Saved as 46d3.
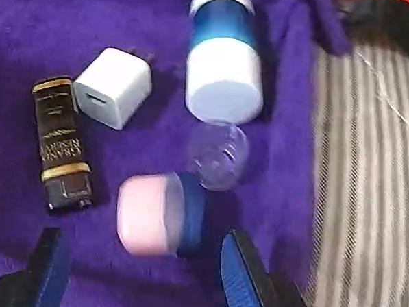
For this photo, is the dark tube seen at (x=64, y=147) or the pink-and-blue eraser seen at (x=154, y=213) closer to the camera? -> The pink-and-blue eraser
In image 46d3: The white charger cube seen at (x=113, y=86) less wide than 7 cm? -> Yes
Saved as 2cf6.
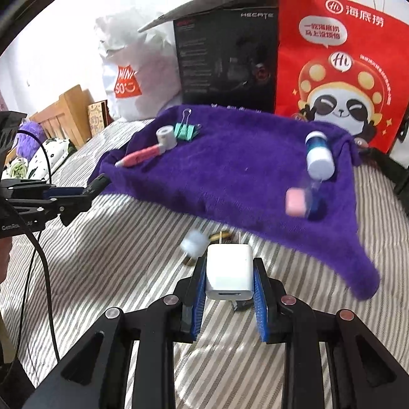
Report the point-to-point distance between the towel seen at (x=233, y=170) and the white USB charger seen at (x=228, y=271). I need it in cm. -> 17.4 cm
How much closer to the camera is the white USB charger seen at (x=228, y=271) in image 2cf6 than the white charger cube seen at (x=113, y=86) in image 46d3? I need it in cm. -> 9.5 cm
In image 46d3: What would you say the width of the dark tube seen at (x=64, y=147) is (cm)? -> 2.1 cm
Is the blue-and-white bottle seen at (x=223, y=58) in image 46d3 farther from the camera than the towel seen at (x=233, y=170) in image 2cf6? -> No
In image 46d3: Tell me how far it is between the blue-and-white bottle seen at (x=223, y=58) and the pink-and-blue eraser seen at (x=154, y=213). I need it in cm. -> 7.8 cm
